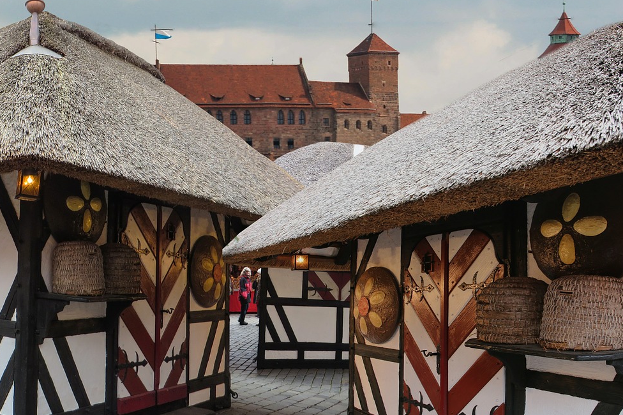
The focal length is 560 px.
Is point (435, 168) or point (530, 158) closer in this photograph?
point (530, 158)

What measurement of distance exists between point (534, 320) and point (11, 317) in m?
3.88

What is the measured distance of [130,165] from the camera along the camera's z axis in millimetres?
4565

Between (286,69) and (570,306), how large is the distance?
160ft

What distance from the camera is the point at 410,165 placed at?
390cm

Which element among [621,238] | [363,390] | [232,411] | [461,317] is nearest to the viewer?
[621,238]

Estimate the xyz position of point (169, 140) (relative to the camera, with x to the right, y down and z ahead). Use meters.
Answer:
(-1.51, -0.71, 5.87)

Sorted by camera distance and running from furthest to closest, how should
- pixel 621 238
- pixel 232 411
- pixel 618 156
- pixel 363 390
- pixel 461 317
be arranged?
pixel 232 411 > pixel 363 390 > pixel 461 317 > pixel 621 238 > pixel 618 156

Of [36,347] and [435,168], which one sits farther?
[36,347]

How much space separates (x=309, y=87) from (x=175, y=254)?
144ft

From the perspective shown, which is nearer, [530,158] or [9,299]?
[530,158]

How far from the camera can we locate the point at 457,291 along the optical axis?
13.9 ft

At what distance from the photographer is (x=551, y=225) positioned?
3314 mm

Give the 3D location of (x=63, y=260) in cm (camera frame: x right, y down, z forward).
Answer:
(-199, 43, 439)

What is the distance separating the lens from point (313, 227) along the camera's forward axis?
13.3 feet

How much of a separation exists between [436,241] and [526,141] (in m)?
1.76

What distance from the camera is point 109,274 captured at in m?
4.71

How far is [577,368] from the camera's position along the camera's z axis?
10.5ft

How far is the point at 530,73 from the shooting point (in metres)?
4.19

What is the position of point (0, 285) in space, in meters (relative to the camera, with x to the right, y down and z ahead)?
(-2.60, 0.65, 4.53)

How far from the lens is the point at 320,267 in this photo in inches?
239

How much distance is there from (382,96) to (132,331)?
4721 cm

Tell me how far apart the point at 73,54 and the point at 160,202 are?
5.93ft
